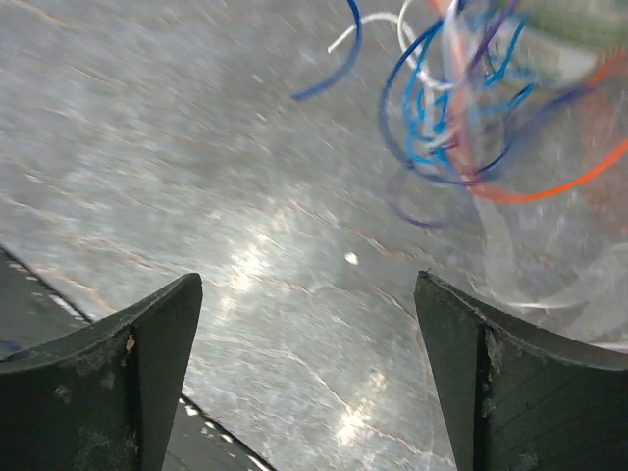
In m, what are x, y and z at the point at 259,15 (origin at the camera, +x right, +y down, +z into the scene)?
(-0.036, -0.150, 0.258)

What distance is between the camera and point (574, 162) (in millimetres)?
214

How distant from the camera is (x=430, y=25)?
23.2 centimetres

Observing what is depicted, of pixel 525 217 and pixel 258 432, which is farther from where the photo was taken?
pixel 258 432

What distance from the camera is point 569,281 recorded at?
8.48 inches

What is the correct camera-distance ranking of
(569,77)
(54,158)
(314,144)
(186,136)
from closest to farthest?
(569,77), (314,144), (186,136), (54,158)

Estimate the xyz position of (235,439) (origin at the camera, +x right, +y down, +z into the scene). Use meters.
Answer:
(-0.054, 0.142, 0.266)

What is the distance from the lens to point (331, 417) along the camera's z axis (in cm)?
25.0

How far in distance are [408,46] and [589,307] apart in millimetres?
186

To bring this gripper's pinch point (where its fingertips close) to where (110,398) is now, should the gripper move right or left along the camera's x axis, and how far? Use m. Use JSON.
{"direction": "left", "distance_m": 0.041}

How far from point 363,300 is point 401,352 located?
0.130ft

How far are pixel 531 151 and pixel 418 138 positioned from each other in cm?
6.4

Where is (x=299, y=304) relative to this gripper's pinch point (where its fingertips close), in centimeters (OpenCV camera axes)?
(-0.6, 2.7, 10.4)

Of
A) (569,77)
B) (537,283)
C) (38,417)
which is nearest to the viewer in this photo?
(38,417)

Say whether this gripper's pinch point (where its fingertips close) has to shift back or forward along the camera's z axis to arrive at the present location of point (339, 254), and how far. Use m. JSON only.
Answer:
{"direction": "forward", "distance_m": 0.098}

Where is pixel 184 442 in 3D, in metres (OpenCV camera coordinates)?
(-0.092, 0.148, 0.274)

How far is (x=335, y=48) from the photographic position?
0.246 metres

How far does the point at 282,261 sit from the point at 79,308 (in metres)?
0.171

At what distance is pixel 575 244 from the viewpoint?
0.704 ft

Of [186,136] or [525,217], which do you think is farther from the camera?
[186,136]

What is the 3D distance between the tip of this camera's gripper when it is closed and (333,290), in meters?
0.102

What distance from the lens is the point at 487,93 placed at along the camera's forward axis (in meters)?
0.225

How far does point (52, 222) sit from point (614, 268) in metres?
0.387

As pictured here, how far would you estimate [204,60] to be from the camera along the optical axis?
0.269m

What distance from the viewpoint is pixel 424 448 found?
0.773ft

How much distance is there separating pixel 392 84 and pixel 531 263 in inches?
5.32

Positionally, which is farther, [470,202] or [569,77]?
[470,202]
